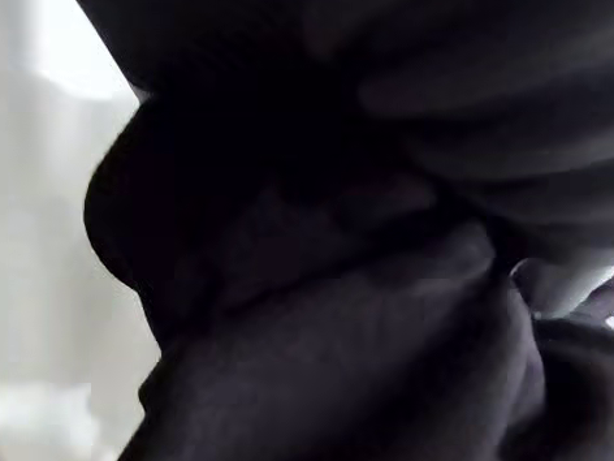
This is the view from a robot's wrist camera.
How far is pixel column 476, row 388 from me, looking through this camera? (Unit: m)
From the lens, pixel column 476, row 388 is about 0.065 m away.
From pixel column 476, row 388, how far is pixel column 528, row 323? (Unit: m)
Measured point to point, pixel column 476, row 388 and pixel column 528, row 323 are 0.017 m apart.
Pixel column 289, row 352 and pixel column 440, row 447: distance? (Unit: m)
Measured point to point, pixel column 289, row 352 and pixel column 440, row 447 are 0.032 m apart.
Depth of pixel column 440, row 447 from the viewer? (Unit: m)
Pixel column 440, row 447 sits 0.064 m from the camera.
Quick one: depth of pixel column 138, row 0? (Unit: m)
Pixel column 138, row 0 sits 0.072 m from the camera.
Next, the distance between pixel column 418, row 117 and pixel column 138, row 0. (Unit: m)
Pixel column 418, row 117 and pixel column 138, row 0 are 0.049 m apart.
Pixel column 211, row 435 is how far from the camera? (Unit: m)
Relative to the camera, pixel column 211, row 435 sits at a depth of 0.073 m.
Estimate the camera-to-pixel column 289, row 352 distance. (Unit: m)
Measured from the camera, pixel column 289, row 352 is 0.073 m away.
